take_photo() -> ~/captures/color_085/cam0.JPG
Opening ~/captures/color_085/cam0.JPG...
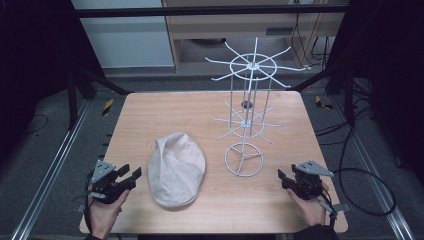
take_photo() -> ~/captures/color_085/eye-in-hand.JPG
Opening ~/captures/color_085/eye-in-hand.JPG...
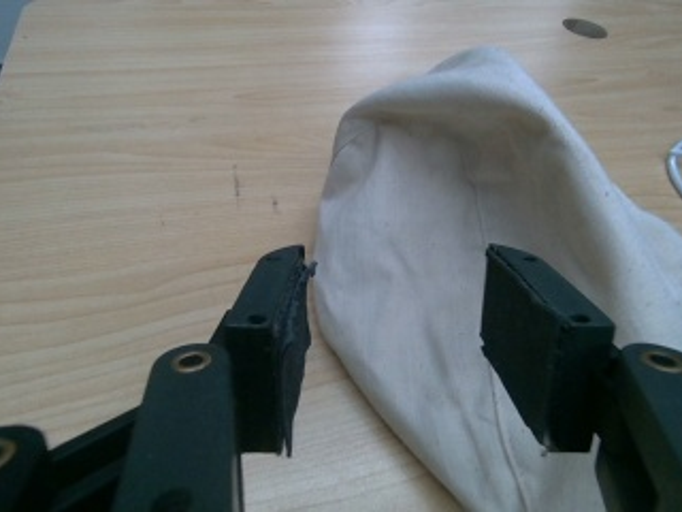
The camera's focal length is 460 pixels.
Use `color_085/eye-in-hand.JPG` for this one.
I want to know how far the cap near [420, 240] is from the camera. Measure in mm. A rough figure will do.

213

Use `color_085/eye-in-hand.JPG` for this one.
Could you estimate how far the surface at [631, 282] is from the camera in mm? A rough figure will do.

152

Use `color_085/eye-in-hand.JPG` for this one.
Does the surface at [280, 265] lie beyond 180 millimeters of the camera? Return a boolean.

false

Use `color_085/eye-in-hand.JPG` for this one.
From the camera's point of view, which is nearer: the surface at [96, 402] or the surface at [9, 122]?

surface at [96, 402]

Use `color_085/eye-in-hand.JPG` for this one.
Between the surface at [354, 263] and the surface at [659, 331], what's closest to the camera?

surface at [659, 331]

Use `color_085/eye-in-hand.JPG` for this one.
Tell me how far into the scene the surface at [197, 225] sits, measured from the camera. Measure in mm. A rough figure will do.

259

